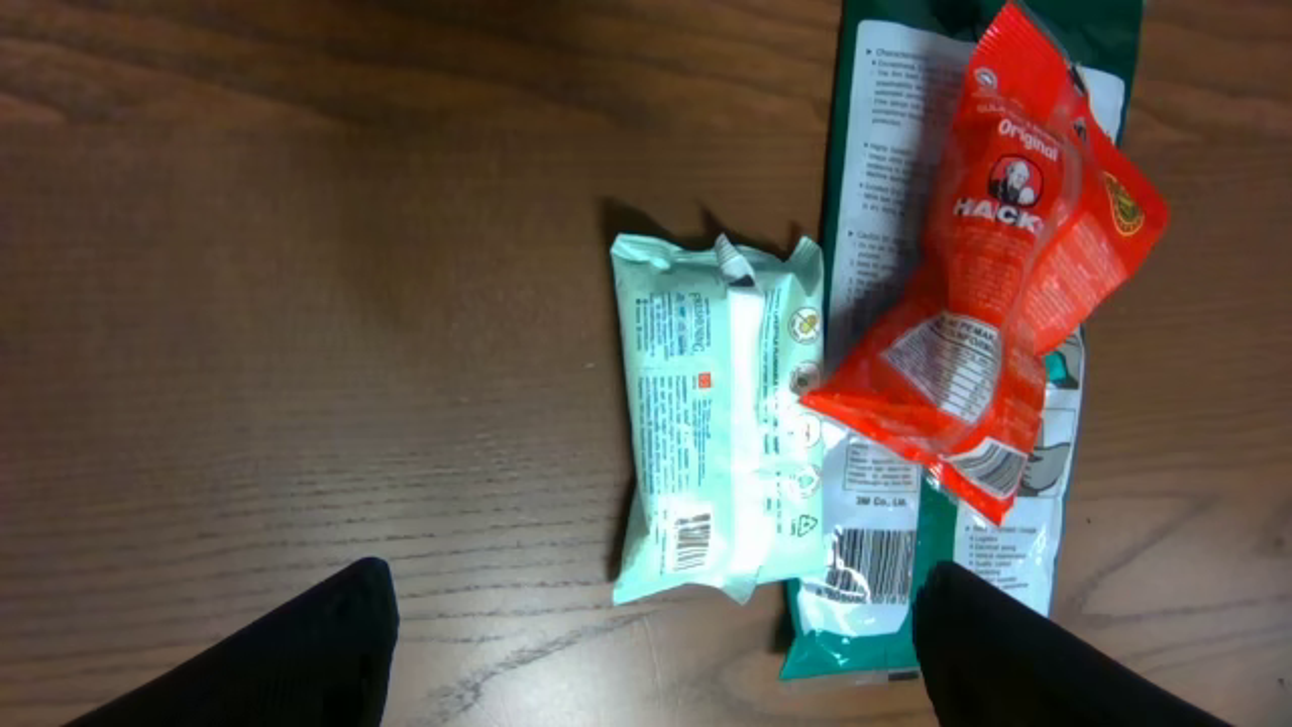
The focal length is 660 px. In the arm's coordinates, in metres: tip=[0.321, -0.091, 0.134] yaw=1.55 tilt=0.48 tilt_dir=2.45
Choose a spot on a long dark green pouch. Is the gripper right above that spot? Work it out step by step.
Long dark green pouch: at (899, 528)
Where the gripper would land: (522, 425)
Offset right in the image ≈ 0.147 m
Offset up in the image ≈ -0.045 m
Image right, in the arm's axes = (cos(yaw), sin(yaw)) = (cos(1.55), sin(1.55)) = (0.021, 1.000)
Image up, in the arm's axes = (-sin(yaw), cos(yaw)) = (-1.000, 0.021)
Move = offset right * image right + offset up * image up = 0.147 * (0.021, 1.000) + (-0.045) * (-1.000, 0.021) = (0.048, 0.146) m
Target = tip + move = (0.321, -0.091) + (0.048, 0.146) = (0.369, 0.055) m
Distance to move = sqrt(0.048^2 + 0.146^2) = 0.154 m
Lined up (within 0.02 m)? 0.154 >= 0.02, so no
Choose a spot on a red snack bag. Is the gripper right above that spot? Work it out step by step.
Red snack bag: at (1046, 213)
Where the gripper would land: (522, 425)
Offset right in the image ≈ 0.160 m
Offset up in the image ≈ 0.074 m
Image right, in the arm's axes = (cos(yaw), sin(yaw)) = (cos(1.55), sin(1.55)) = (0.021, 1.000)
Image up, in the arm's axes = (-sin(yaw), cos(yaw)) = (-1.000, 0.021)
Move = offset right * image right + offset up * image up = 0.160 * (0.021, 1.000) + 0.074 * (-1.000, 0.021) = (-0.071, 0.162) m
Target = tip + move = (0.321, -0.091) + (-0.071, 0.162) = (0.250, 0.071) m
Distance to move = sqrt((-0.071)^2 + 0.162^2) = 0.177 m
Lined up (within 0.02 m)? 0.177 >= 0.02, so no
